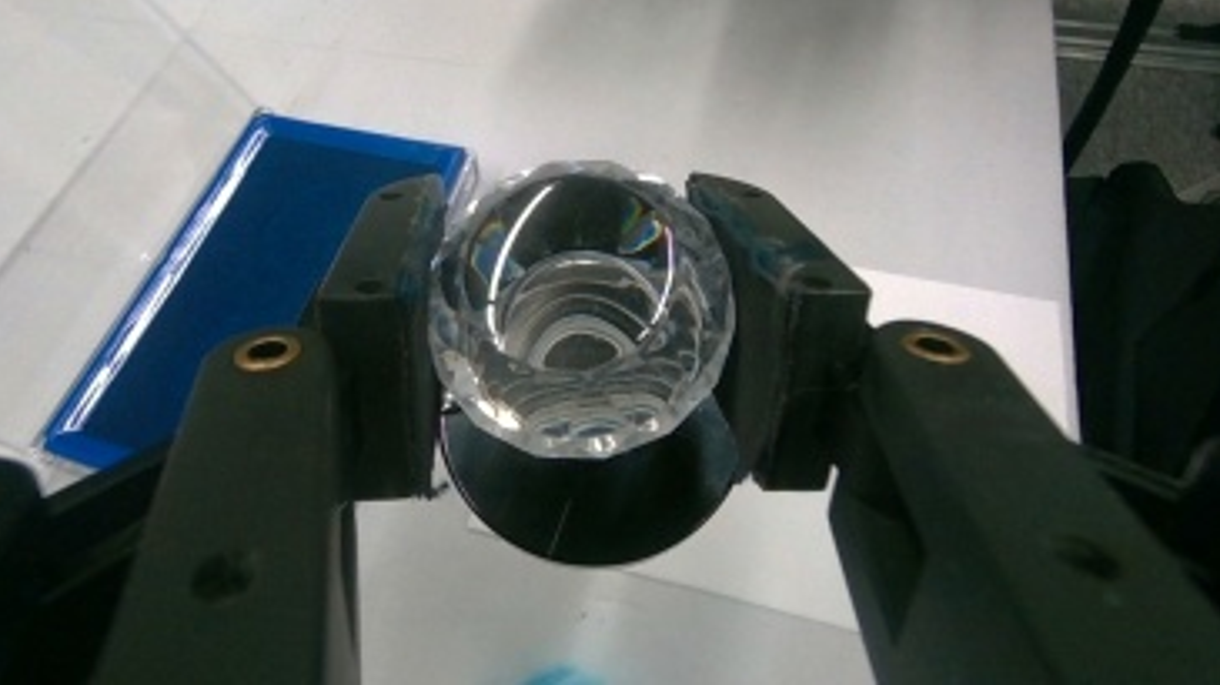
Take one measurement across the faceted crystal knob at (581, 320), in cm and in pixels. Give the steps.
Actual span ≈ 3.5 cm
Endpoints: (581, 165), (581, 456)
Span in the image = 456 - 165 = 291 px
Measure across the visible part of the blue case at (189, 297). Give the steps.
Actual span ≈ 13.2 cm
Endpoints: (52, 419), (375, 134)
Span in the image = sqrt((375 - 52)^2 + (419 - 134)^2) = 431 px
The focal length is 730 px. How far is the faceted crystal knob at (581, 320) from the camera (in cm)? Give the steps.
Distance from the camera = focal length * actual span / span in the image = 730 * 3.5 / 291 = 8.8 cm
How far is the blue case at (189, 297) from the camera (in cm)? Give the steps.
Distance from the camera = focal length * actual span / span in the image = 730 * 13.2 / 431 = 22.4 cm
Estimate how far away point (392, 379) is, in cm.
8.1
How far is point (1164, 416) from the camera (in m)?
0.237
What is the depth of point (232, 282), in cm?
22.9
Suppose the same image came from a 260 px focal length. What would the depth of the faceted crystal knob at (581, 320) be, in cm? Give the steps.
Distance from the camera = focal length * actual span / span in the image = 260 * 3.5 / 291 = 3.1 cm
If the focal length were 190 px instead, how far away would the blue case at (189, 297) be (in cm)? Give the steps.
Distance from the camera = focal length * actual span / span in the image = 190 * 13.2 / 431 = 5.8 cm
